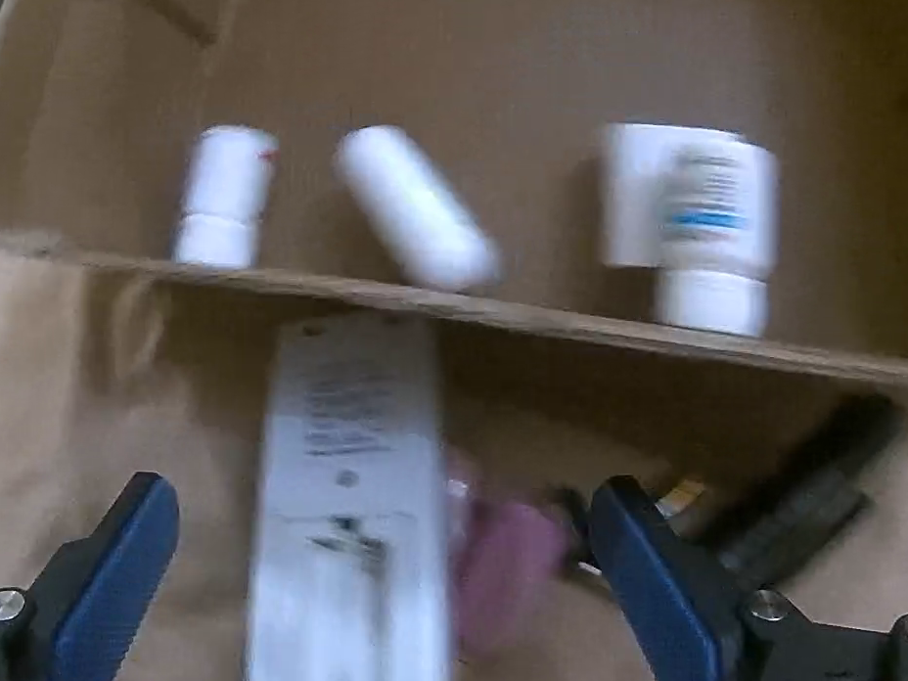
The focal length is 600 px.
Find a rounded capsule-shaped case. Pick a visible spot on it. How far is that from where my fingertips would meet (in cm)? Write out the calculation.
Where the fingertips would meet: pixel (390, 487), depth ≈ 12.9 cm
Rounded capsule-shaped case: pixel (419, 207), depth ≈ 15.5 cm
Ahead = object depth − fingertip depth = 15.5 − 12.9 = 2.6 cm
Right of the fingertips ≈ 0.8 cm
Down from the fingertips ≈ -6.6 cm
Distance = √(ahead² + right² + down²) = √(2.6² + 0.8² + (-6.6)²) = 7.1 cm
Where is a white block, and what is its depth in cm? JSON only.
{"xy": [631, 193], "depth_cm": 15.3}
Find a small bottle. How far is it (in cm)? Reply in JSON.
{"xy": [223, 207], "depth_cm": 18.7}
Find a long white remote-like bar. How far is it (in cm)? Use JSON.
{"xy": [352, 574], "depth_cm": 12.6}
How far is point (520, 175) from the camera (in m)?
0.186
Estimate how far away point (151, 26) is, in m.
0.181
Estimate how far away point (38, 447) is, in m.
0.191
